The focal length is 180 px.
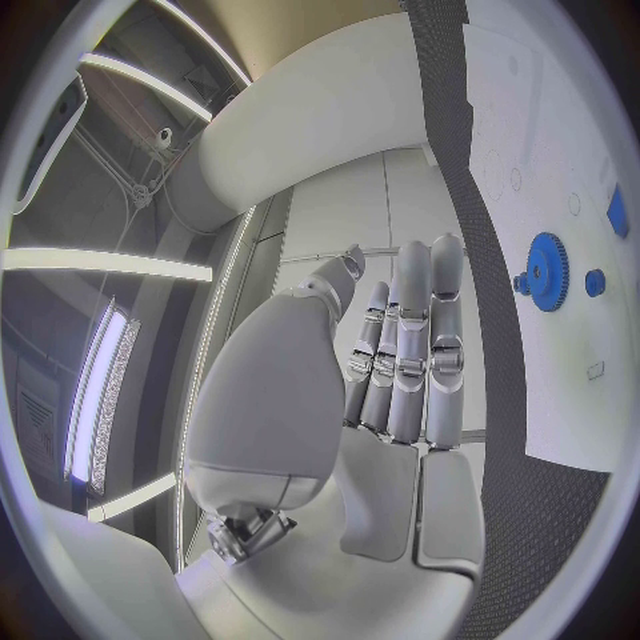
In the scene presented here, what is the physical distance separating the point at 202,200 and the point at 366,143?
1.46 m

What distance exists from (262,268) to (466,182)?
6.364 ft

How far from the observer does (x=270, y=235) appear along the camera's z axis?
2.07 meters

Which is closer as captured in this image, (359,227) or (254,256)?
(359,227)

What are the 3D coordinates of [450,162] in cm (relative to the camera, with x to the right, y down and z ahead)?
(32.1, -32.5, 32.4)

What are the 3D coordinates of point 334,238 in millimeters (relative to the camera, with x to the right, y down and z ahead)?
(76, -484, 1252)

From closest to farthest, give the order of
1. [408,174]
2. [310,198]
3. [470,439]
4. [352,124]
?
1. [470,439]
2. [352,124]
3. [408,174]
4. [310,198]

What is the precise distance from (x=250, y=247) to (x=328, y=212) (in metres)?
1.21

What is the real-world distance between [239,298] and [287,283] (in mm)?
915

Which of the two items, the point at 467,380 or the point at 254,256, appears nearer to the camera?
the point at 467,380

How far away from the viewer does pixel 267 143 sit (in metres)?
0.99

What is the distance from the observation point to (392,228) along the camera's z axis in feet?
3.59

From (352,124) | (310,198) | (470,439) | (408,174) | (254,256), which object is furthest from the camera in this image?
(254,256)

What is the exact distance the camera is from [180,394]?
125.6 centimetres

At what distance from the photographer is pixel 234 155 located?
103.6cm

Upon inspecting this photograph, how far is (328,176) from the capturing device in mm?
1456

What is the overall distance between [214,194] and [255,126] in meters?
0.68

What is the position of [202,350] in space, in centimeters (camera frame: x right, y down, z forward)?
(-105.4, 19.7, 135.6)

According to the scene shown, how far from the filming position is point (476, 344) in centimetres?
75.6

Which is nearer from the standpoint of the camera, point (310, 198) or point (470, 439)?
point (470, 439)

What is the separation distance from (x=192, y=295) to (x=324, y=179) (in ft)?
5.34

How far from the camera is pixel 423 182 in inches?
42.57

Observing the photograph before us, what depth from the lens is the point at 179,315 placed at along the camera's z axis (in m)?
1.50
